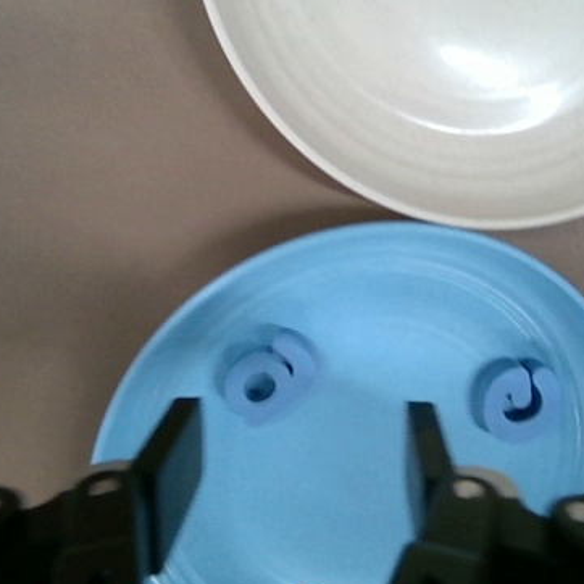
> Is the target, the blue plate seen at <579, 336>, left or right of where the fingers are?
1. left 2. right
2. right
> wrist camera vertical offset from the gripper's centerline to the blue plate seen at <579, 336>
No need to be exact.
Up 13 mm.
> How far does the arm still need to advance before the fingertips are even with the blue plate seen at <579, 336>?
1. 29 mm 2. 14 mm 3. 61 mm 4. 128 mm
3. 61 mm
